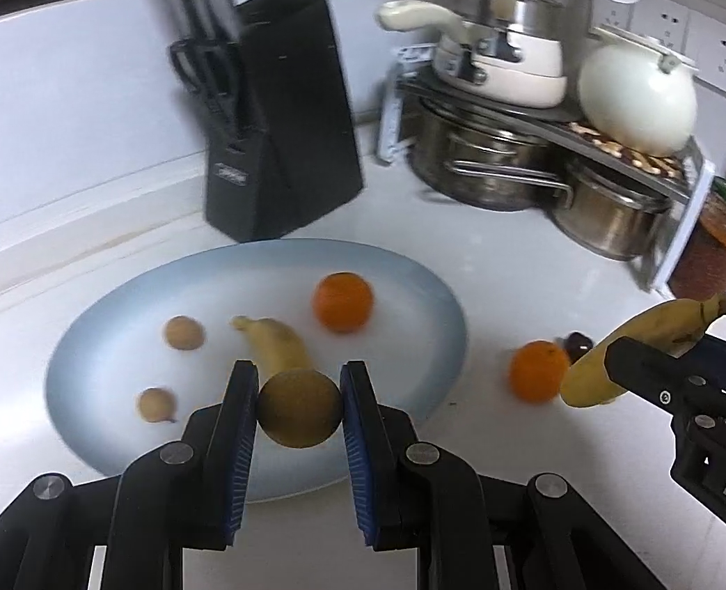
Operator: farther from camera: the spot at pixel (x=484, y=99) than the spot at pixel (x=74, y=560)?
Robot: yes
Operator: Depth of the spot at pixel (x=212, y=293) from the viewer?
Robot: 13.4 in
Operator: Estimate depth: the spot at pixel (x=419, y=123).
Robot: 20.5 in
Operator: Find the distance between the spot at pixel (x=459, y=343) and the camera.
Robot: 12.2 in
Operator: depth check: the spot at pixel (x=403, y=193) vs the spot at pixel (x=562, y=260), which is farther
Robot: the spot at pixel (x=403, y=193)
